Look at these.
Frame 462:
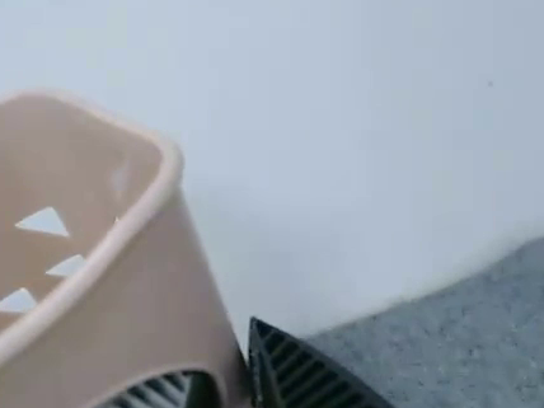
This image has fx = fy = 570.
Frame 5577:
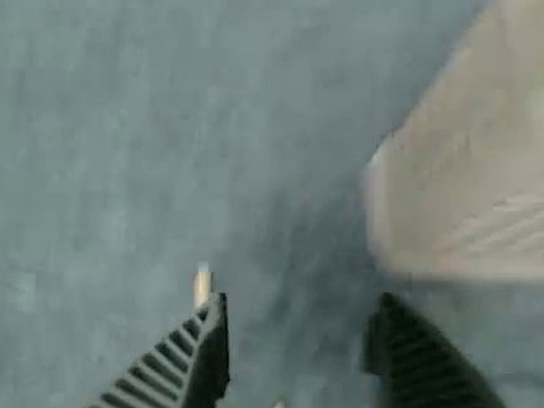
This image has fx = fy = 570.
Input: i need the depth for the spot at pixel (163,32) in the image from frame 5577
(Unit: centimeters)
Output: 34.9
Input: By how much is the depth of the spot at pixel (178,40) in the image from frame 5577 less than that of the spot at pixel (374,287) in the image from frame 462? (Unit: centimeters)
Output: 5.5
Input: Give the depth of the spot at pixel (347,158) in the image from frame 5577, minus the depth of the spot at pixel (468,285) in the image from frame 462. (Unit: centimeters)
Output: -6.6
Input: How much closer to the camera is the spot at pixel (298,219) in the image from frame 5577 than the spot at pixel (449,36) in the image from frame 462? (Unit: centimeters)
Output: 4.8
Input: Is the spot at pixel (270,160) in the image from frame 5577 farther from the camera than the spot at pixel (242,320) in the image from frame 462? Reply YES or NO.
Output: NO.
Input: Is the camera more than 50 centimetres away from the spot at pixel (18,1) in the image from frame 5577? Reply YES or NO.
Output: NO.
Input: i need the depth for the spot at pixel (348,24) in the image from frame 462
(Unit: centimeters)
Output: 33.5
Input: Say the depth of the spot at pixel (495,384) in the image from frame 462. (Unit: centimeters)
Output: 30.9
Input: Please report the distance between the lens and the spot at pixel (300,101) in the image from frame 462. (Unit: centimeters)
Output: 34.3
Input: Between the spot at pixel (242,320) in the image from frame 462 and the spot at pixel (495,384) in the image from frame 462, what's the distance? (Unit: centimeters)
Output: 16.4
